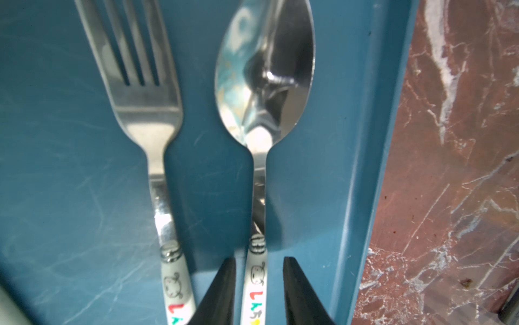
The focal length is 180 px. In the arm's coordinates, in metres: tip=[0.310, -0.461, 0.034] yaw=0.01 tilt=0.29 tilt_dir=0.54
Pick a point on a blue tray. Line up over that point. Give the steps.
Blue tray: at (56, 154)
Going straight down, the gripper lands at: (259, 264)
Offset right in the image ≈ -0.074 m
Offset up in the image ≈ 0.060 m
Image right, in the arm's axes = (cos(yaw), sin(yaw)) = (cos(0.01), sin(0.01)) = (1.000, 0.010)
Image up, in the arm's axes = (-sin(yaw), cos(yaw)) = (-0.010, 1.000)
Move = offset right * image right + offset up * image up = -0.074 * (1.000, 0.010) + 0.060 * (-0.010, 1.000) = (-0.075, 0.059) m
Target = tip + move = (0.310, -0.461) + (-0.075, 0.059) = (0.235, -0.402) m
Distance to move = sqrt((-0.075)^2 + 0.059^2) = 0.095 m
Lined up before the move (within 0.02 m)? 0.095 >= 0.02, so no
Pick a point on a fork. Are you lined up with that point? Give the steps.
Fork: at (140, 98)
Going straight down, the gripper lands at: (259, 264)
Offset right in the image ≈ -0.042 m
Offset up in the image ≈ 0.077 m
Image right, in the arm's axes = (cos(yaw), sin(yaw)) = (cos(0.01), sin(0.01)) = (1.000, 0.010)
Image up, in the arm's axes = (-sin(yaw), cos(yaw)) = (-0.010, 1.000)
Move = offset right * image right + offset up * image up = -0.042 * (1.000, 0.010) + 0.077 * (-0.010, 1.000) = (-0.043, 0.077) m
Target = tip + move = (0.310, -0.461) + (-0.043, 0.077) = (0.267, -0.384) m
Distance to move = sqrt((-0.043)^2 + 0.077^2) = 0.088 m
Lined up (within 0.02 m)? 0.088 >= 0.02, so no
